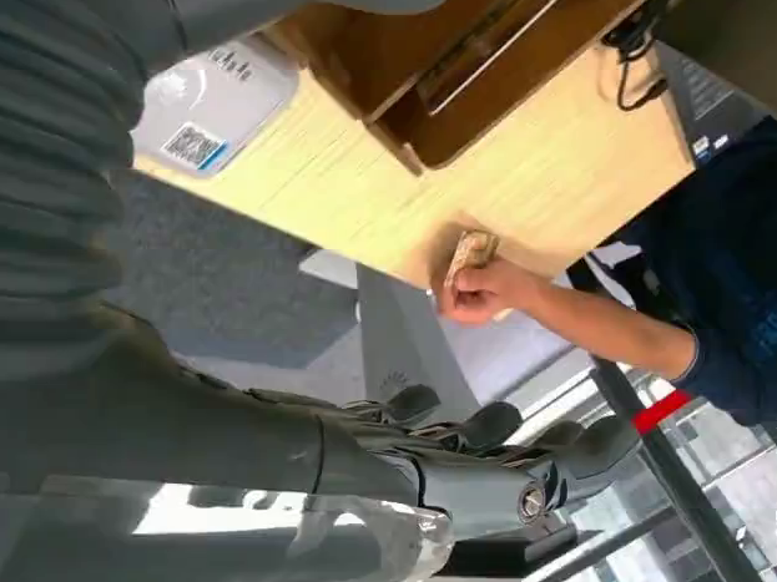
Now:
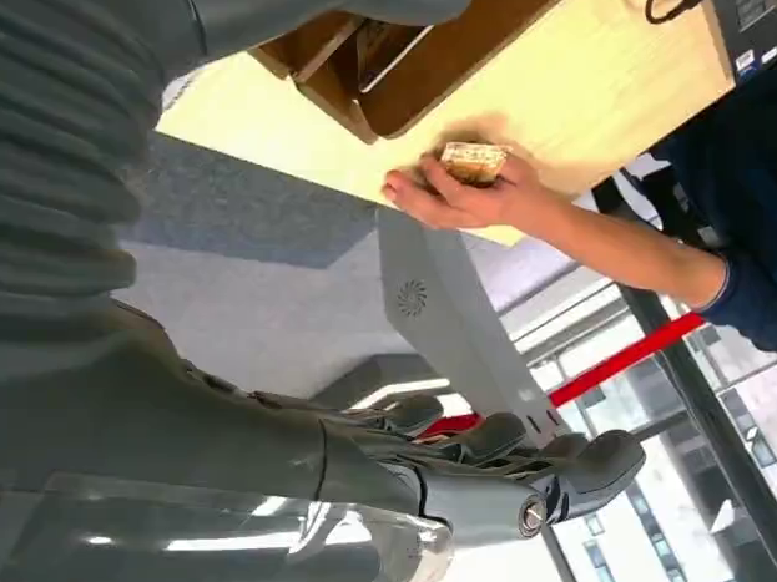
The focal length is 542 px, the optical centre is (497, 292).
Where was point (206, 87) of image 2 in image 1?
[247, 152]
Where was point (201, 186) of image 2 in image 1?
[184, 285]
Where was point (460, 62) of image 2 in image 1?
[488, 106]
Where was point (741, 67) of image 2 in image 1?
[698, 152]
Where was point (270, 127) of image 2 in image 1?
[294, 192]
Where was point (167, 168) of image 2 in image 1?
[152, 268]
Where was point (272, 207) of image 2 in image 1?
[253, 306]
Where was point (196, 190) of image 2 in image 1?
[179, 288]
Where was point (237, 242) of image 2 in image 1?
[215, 342]
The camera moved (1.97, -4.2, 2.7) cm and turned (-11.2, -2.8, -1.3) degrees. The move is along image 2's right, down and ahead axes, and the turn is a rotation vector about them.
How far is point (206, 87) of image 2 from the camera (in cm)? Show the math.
Same point in image 1: (247, 152)
Lens distortion: small
Without the rotation = (247, 152) rotated by (11.2, 2.8, 1.3) degrees = (266, 30)
Parallax in x = 266 − 206 = 60 px
Pixels from centre = 266 − 497 = -231 px
Depth = (focal length × move right − pixels from centre × move ahead) ÷ parallax = (542 × 1.97 − (-231) × 2.7) ÷ 60 = (1067.74 − (-623.7)) ÷ 60 = 1691.44 ÷ 60 = 28.2 cm
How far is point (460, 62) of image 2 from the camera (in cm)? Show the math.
Same point in image 1: (488, 106)
Lens distortion: small
Without the rotation = (488, 106) rotated by (11.2, 2.8, 1.3) degrees = (521, -23)
Parallax in y = -23 − 62 = -85 px
Pixels from centre = -23 − 292 = -315 px
Depth = (focal length × move down − pixels from centre × move ahead) ÷ parallax = (542 × (-4.2) − (-315) × 2.7) ÷ (-85) = (-2276.4 − (-850.5)) ÷ (-85) = -1425.9 ÷ (-85) = 16.8 cm
